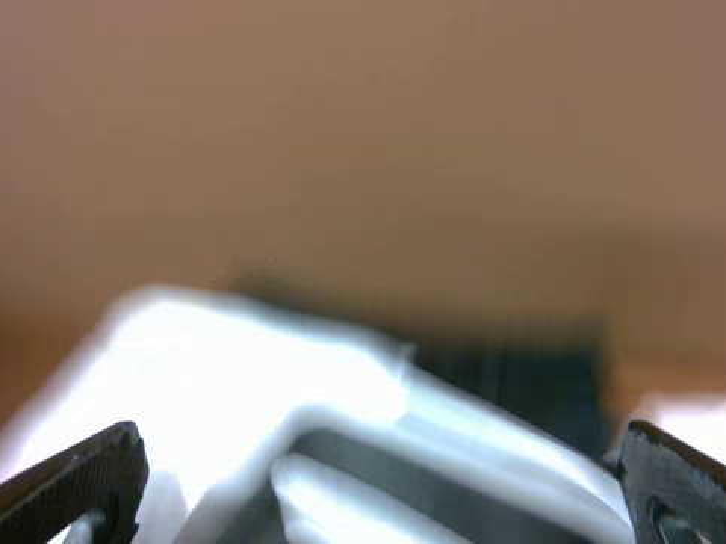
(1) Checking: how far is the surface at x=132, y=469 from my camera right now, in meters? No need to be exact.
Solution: The camera is 0.09m from the surface at x=132, y=469.
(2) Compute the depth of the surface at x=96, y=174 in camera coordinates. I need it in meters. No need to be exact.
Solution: About 0.25m from the camera.
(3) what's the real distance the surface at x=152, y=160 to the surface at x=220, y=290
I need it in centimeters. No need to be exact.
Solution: I'd say 9cm.
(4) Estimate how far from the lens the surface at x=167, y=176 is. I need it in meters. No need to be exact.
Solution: Its depth is about 0.24m.
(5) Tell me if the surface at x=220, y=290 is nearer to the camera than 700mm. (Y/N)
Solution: Y
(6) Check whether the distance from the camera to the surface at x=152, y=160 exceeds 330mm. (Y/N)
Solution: N
